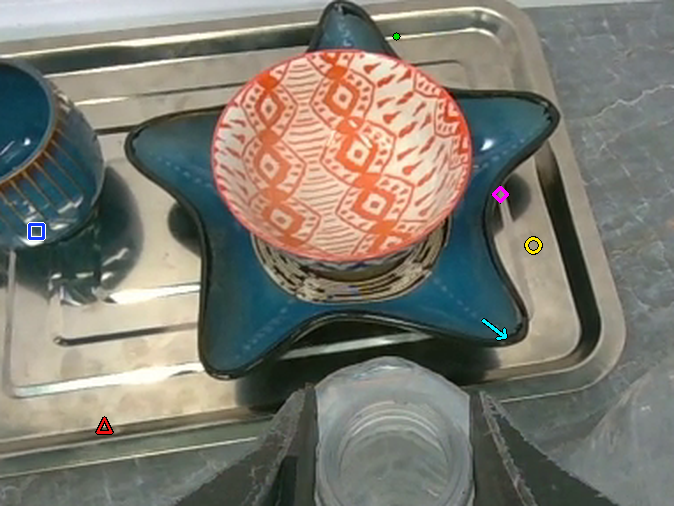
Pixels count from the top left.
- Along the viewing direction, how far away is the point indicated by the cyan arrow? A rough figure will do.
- The camera is 300 millimetres from the point indicated by the cyan arrow.
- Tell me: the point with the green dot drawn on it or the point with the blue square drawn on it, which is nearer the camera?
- The point with the blue square drawn on it is the nearer one.
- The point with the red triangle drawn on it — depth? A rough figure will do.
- Its depth is about 334 millimetres.
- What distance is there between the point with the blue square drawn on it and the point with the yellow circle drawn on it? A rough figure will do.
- I get 254 millimetres.
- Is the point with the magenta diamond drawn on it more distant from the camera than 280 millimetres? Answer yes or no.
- Yes
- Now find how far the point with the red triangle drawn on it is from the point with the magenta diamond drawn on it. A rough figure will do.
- The distance is about 236 millimetres.
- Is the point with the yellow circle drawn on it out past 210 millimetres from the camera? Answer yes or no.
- Yes
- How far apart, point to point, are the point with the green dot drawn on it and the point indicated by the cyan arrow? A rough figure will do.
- roughly 226 millimetres
